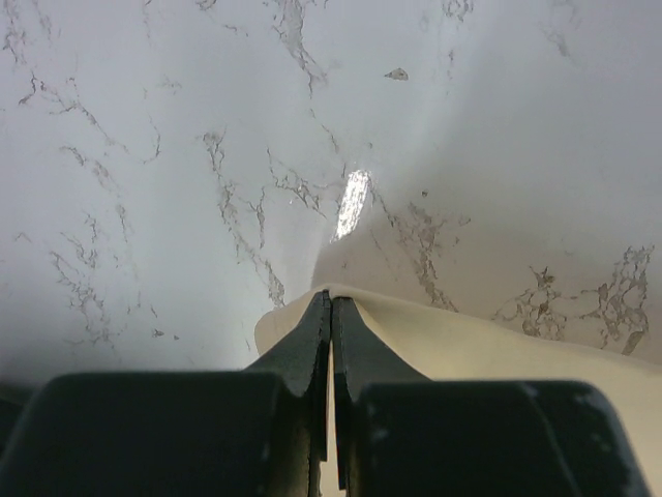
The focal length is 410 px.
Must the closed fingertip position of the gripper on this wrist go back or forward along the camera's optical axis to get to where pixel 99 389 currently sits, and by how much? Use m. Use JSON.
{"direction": "back", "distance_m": 0.116}

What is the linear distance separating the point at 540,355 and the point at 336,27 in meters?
0.204

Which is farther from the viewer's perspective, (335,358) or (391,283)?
(391,283)

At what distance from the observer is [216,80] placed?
228 mm

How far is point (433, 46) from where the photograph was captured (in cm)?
19.7

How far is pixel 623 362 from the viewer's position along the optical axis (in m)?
0.216

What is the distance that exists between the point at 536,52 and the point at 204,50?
0.566 feet

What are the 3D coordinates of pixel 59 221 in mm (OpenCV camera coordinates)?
(-196, -20, 284)

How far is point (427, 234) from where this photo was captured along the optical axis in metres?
0.223

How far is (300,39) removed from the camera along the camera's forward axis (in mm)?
211

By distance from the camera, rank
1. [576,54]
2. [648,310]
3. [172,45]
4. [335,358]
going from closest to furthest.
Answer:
[335,358], [576,54], [648,310], [172,45]

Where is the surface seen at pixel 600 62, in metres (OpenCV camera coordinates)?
(0.120, -0.085, 0.182)

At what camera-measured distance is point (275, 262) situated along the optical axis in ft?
0.823

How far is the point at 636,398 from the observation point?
0.218 metres

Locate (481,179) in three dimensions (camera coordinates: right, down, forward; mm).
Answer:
(75, -36, 209)

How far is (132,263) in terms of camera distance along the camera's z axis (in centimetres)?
27.8

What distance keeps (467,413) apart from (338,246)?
0.678ft

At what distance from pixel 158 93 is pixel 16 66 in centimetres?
10.4

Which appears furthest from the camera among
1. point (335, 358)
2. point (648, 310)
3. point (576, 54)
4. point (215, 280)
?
point (215, 280)

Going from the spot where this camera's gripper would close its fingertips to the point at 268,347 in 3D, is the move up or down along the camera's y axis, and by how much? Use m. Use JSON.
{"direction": "down", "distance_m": 0.046}

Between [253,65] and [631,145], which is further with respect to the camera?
[253,65]

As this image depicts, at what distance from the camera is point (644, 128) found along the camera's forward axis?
18.5cm

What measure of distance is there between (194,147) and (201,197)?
0.030 m

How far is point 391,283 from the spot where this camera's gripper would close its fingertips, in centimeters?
9.3

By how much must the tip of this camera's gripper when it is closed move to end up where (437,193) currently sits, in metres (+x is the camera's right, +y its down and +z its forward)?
(0.055, -0.049, 0.067)

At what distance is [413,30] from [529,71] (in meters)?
0.059

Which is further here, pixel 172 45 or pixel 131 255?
pixel 131 255
